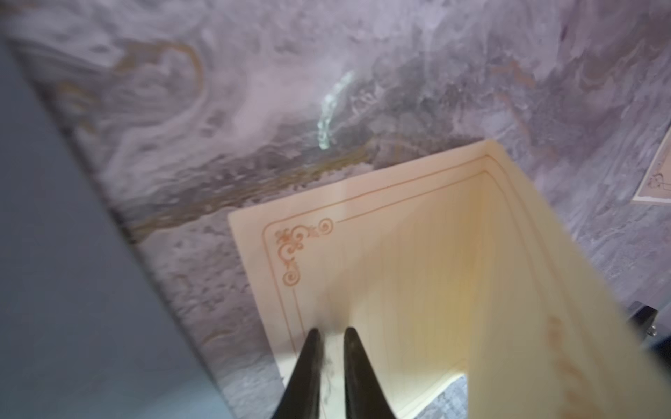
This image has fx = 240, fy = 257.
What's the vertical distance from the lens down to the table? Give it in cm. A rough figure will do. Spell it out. Seven centimetres
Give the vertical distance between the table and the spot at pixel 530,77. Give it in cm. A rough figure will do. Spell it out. Zero centimetres
